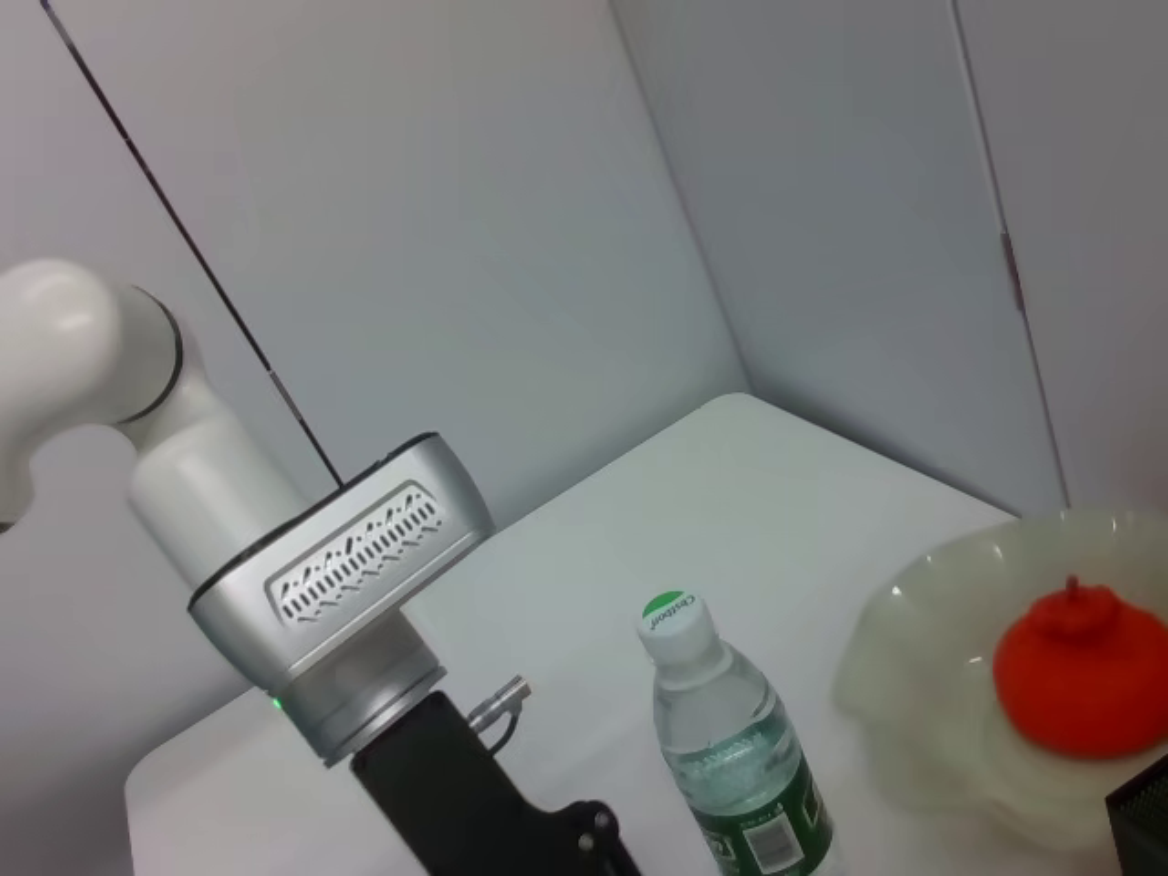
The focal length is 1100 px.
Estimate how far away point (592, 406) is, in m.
0.965
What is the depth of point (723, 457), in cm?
90.7
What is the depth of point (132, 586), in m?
0.852
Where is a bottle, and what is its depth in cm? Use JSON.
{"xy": [730, 752], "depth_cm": 48.4}
